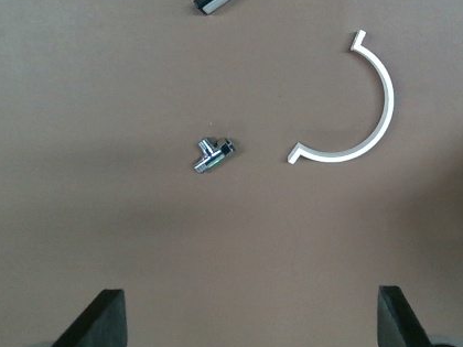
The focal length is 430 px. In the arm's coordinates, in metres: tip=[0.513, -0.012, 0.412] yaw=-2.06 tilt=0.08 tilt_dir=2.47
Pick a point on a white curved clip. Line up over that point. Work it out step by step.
White curved clip: at (301, 150)
Where the gripper would land: (278, 128)
Gap right in the picture: about 0.031 m
Gap up in the picture: about -0.028 m
Picture right, in the arm's axes = (cos(yaw), sin(yaw)) = (cos(-2.06), sin(-2.06)) = (-0.470, -0.883)
Picture up, in the arm's axes = (-sin(yaw), cos(yaw)) = (0.883, -0.470)
Move = gap right * picture right + gap up * picture up = 0.031 * (-0.470, -0.883) + (-0.028) * (0.883, -0.470) = (-0.039, -0.014) m
New position = tip + move = (0.513, -0.012) + (-0.039, -0.014) = (0.474, -0.026) m
Distance to move = sqrt((-0.039)^2 + (-0.014)^2) = 0.041 m
Lined up before the move (within 0.02 m)? 0.041 >= 0.02, so no
